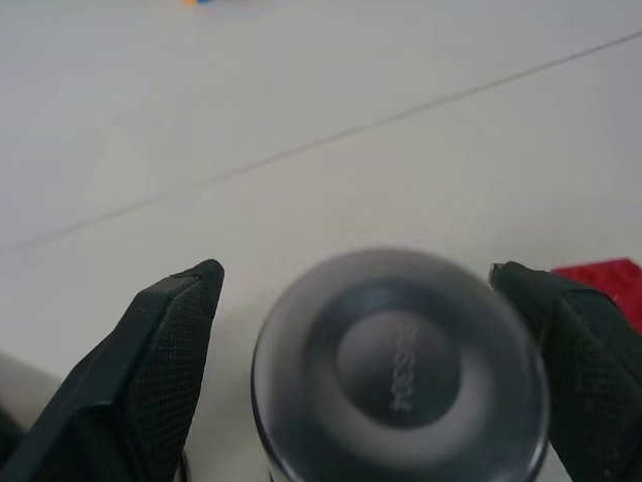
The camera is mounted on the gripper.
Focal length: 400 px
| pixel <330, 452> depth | 0.06 metres. |
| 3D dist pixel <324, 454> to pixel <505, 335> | 0.04 metres. |
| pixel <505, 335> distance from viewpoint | 0.07 metres. |
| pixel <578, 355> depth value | 0.07 metres. |
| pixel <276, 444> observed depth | 0.06 metres. |
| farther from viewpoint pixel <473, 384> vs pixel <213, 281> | Pixel <213, 281>. |
